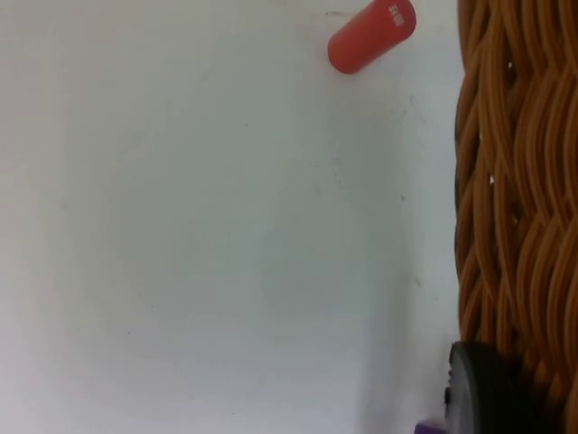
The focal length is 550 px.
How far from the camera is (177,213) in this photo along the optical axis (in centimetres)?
32.6

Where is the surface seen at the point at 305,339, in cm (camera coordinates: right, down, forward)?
(0.8, 7.1, 34.9)

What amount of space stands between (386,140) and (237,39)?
0.123 m

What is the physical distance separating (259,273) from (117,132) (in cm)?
11.7

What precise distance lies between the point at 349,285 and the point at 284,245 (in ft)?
0.171

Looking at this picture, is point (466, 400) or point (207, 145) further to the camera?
point (207, 145)

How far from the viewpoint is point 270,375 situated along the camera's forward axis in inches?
13.28

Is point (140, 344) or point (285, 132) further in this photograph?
point (285, 132)

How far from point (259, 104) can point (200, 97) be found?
0.038 metres

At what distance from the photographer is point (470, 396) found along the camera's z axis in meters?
0.116

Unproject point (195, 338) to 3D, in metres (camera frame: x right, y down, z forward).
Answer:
(-0.056, 0.065, 0.322)

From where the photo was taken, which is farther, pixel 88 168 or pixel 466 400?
pixel 88 168

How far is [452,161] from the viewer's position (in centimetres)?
41.2

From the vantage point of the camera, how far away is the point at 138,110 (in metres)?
0.324

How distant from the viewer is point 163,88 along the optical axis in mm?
331

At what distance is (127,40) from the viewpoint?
326 mm

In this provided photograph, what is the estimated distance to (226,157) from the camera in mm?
342

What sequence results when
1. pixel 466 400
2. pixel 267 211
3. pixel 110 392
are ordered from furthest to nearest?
pixel 267 211
pixel 110 392
pixel 466 400

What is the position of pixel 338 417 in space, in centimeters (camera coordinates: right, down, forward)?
(2.9, 12.0, 35.2)

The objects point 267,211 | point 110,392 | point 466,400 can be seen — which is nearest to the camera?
point 466,400

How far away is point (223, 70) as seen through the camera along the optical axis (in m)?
0.348

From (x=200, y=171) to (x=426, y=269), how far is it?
173 millimetres

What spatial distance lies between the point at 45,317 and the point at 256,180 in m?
0.142
